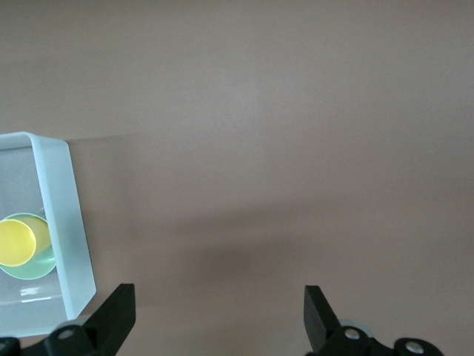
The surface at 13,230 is 0.09m above the work surface.
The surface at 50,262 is 0.05m above the work surface.
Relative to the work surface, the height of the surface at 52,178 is 0.07m.
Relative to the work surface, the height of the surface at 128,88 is 0.00m.
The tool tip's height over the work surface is 0.38m.
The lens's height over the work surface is 0.53m.
